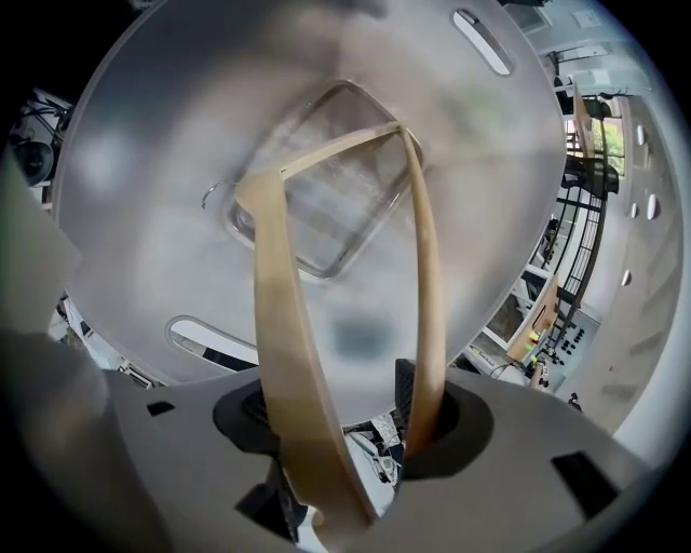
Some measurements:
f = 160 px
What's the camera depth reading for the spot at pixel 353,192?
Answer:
24.5 centimetres.
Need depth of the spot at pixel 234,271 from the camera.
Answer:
27.2 centimetres.
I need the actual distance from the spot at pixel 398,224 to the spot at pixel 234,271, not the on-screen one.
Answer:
31.6 centimetres.
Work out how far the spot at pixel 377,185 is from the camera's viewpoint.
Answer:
24.7 centimetres.
